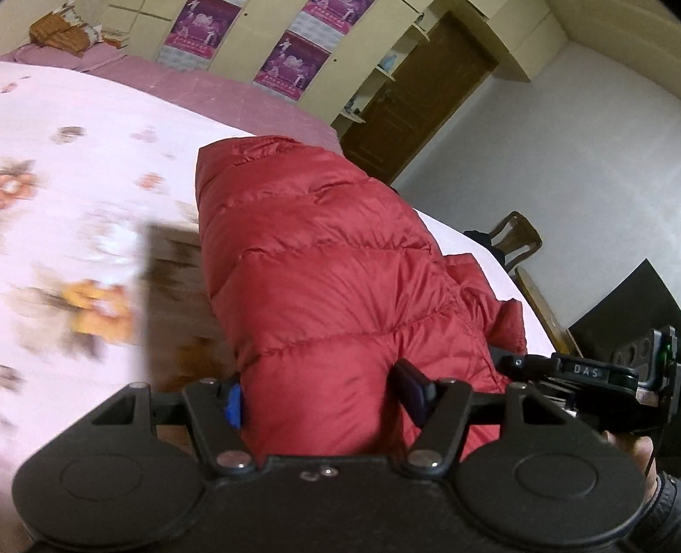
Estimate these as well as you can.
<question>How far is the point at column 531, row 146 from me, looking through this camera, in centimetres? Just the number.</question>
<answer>250.6</answer>
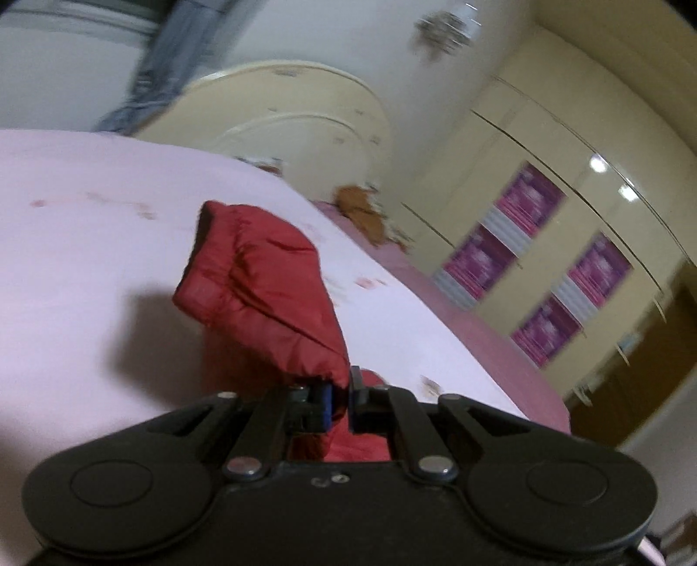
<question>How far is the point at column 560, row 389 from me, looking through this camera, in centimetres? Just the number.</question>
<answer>205.6</answer>
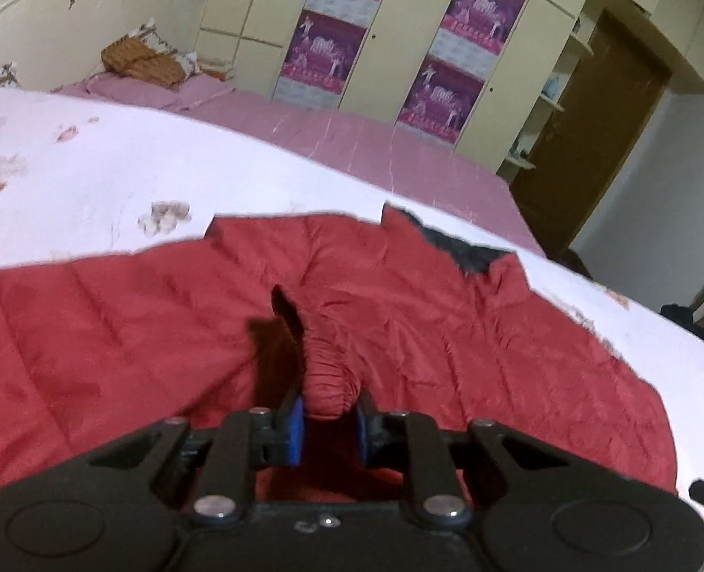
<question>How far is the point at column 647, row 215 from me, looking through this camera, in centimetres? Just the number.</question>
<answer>238.1</answer>
